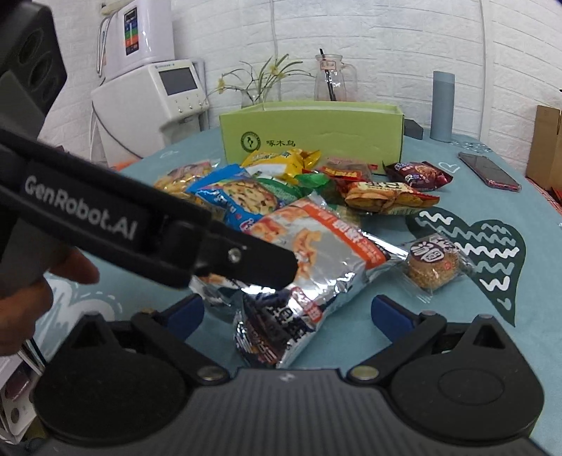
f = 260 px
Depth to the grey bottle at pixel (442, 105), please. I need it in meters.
~0.504 meters

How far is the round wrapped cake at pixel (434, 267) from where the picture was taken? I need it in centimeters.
~15.6 centimeters

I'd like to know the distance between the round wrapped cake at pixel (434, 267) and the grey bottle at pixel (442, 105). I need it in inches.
~21.9 inches

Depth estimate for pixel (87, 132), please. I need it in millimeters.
~823 millimeters

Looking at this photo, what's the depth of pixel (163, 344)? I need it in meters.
~0.063 meters

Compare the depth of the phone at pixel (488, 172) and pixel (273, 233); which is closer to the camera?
pixel (273, 233)

